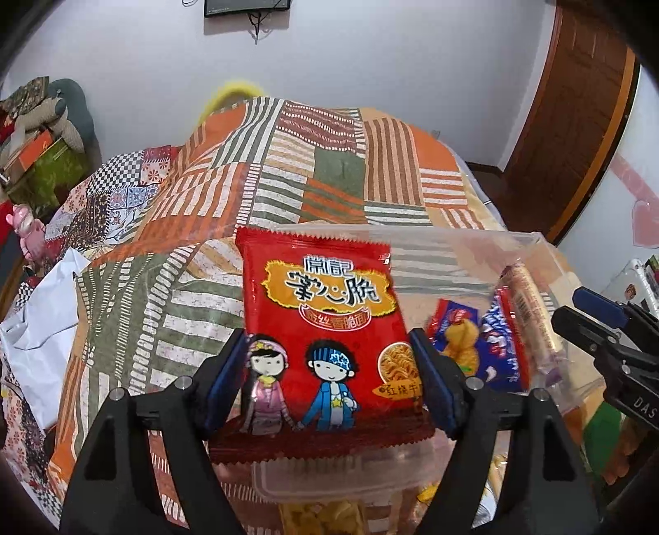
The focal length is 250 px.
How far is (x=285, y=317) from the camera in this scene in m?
0.100

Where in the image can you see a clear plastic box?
[461, 247]

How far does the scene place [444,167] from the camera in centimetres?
48.7

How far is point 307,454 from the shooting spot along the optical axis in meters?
0.078

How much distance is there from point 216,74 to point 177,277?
1.250 m

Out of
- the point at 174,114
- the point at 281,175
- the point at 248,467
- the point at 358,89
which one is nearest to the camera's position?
the point at 248,467

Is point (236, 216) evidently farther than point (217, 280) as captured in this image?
Yes

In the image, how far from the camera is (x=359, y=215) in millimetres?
430

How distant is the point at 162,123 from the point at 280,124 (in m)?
1.078

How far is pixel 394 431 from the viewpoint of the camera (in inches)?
3.29

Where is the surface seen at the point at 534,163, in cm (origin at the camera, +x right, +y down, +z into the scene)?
(160.0, -80.2, 137.4)

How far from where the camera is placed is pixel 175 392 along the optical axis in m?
0.063

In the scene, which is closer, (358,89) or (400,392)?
(400,392)

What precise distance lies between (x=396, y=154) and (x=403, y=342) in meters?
0.497

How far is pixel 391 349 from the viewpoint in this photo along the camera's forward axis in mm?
100

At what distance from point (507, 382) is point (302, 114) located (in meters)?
0.565

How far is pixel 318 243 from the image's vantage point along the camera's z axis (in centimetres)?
13.2

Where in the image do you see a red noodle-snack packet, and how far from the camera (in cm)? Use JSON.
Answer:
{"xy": [325, 342], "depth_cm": 9.7}

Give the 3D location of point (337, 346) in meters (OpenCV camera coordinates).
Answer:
(0.003, 0.032, 0.097)
